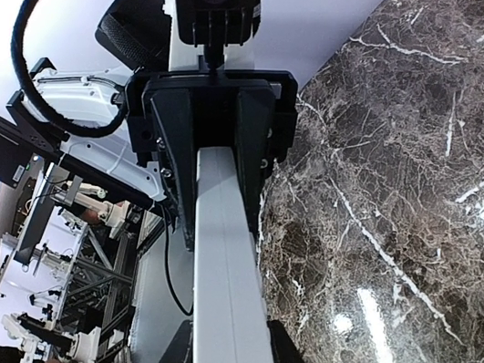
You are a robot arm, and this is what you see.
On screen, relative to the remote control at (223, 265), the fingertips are lower.
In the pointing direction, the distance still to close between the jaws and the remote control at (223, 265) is 1 cm.
